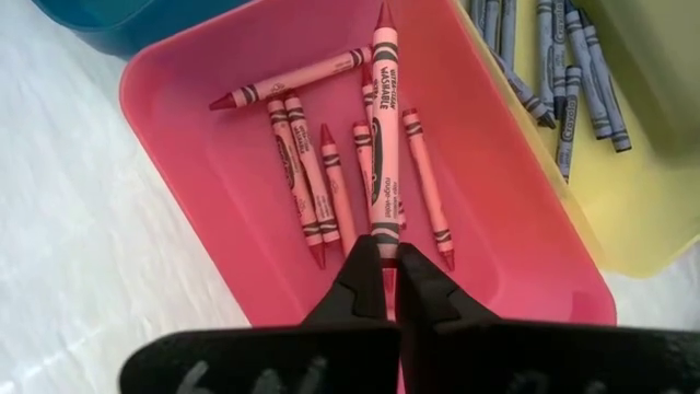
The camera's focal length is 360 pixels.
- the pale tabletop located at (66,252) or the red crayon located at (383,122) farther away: pale tabletop
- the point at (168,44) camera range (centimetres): 12.6
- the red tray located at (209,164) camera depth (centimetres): 18.1
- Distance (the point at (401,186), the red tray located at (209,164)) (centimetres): 10.1
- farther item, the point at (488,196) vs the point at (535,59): point at (535,59)
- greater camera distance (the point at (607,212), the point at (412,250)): point at (607,212)
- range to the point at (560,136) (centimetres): 20.8
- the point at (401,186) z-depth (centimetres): 19.6
